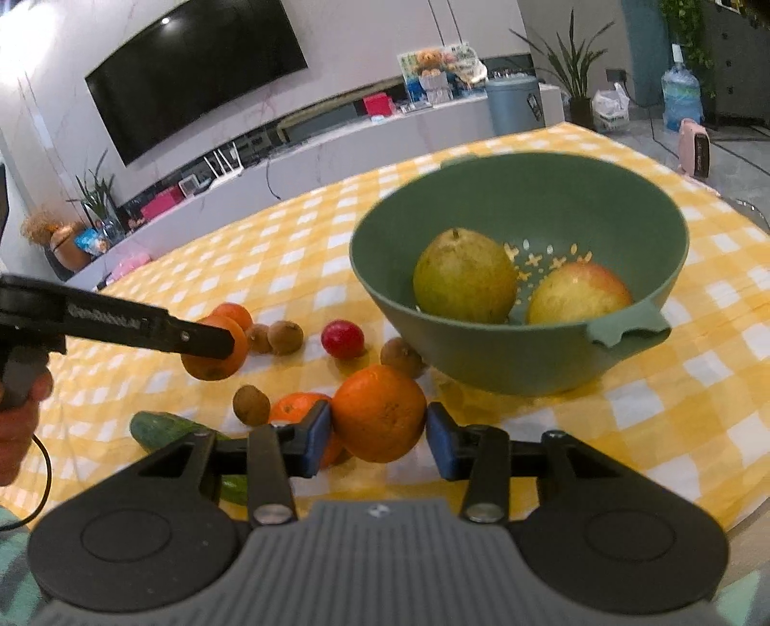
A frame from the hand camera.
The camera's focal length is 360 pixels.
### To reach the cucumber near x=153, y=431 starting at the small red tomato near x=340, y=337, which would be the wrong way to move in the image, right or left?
Right

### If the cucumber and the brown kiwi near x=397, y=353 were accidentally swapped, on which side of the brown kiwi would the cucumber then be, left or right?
Right

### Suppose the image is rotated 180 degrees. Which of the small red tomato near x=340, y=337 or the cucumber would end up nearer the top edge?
The cucumber

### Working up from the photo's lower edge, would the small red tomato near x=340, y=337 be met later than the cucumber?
Yes

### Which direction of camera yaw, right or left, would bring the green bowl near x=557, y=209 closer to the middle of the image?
Right

